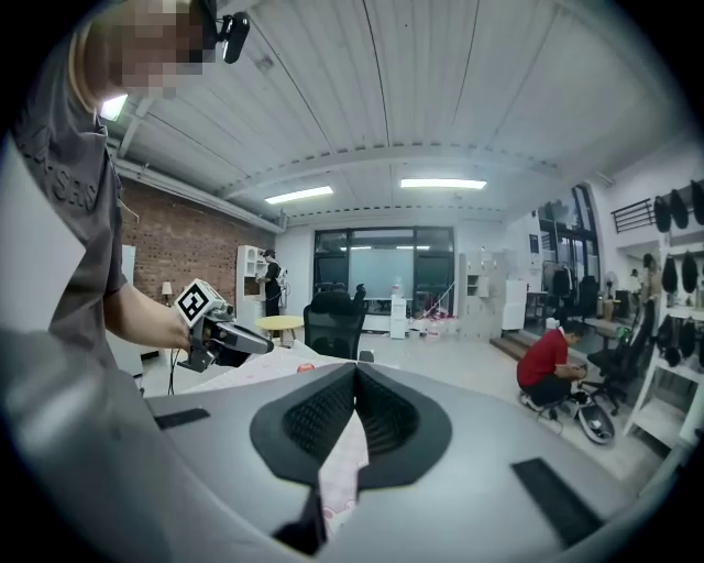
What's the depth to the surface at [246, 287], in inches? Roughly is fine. Looks like 134 inches.
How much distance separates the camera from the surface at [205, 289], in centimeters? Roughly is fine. That's 24 centimeters.
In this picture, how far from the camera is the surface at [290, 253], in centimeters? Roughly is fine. The depth is 435 centimeters.
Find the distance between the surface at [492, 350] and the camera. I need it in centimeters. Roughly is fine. Close to 240 centimeters.
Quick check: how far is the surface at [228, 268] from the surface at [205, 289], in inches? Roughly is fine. I'd say 145 inches.
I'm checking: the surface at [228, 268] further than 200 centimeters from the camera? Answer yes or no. yes
